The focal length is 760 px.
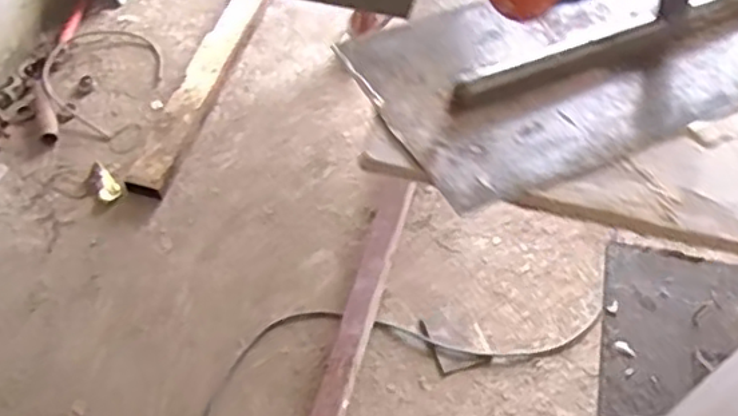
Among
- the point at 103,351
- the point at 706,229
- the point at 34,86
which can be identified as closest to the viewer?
the point at 706,229

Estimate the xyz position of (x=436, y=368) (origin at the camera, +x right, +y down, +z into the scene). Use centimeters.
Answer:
(14.3, 35.1, 168.5)

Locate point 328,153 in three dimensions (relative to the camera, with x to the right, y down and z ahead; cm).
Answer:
(-11.5, -14.8, 204.2)

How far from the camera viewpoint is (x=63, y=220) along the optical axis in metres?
1.906

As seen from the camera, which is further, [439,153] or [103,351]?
[103,351]

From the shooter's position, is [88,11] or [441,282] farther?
[88,11]

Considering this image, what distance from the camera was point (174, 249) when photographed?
185.3 cm

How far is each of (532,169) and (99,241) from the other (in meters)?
1.709

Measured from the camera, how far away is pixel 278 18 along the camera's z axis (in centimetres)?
228.2

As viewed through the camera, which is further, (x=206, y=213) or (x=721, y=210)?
(x=206, y=213)

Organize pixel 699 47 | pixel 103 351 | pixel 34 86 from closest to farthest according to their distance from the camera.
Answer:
pixel 699 47 → pixel 103 351 → pixel 34 86

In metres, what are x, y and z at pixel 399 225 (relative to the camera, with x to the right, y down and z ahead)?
(0.068, 0.041, 1.848)

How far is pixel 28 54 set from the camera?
88.82 inches

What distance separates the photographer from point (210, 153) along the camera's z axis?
2.021 m

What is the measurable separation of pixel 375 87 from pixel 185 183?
1.669m

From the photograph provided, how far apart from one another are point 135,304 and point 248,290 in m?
0.267

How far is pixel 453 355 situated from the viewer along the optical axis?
5.592 ft

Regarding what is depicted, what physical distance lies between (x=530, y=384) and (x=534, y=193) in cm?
141.9

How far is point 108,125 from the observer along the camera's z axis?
2.089 m

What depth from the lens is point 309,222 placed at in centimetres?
189.9

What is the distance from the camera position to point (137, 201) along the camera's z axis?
1.934 meters

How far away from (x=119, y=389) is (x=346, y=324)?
1.705 feet

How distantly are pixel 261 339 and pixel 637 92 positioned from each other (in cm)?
140.8
